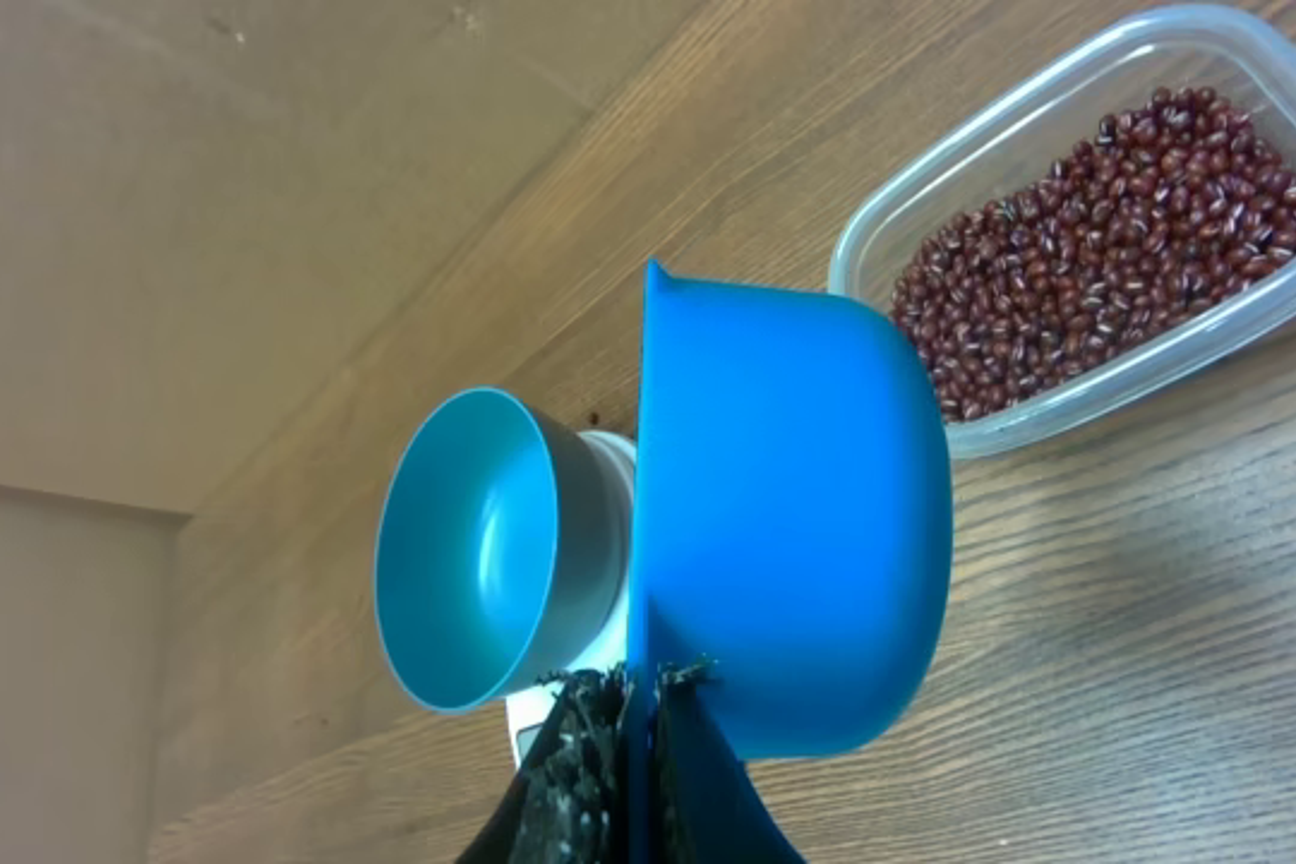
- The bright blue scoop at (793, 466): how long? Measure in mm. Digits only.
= 67
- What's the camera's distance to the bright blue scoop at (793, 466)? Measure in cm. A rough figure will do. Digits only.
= 10
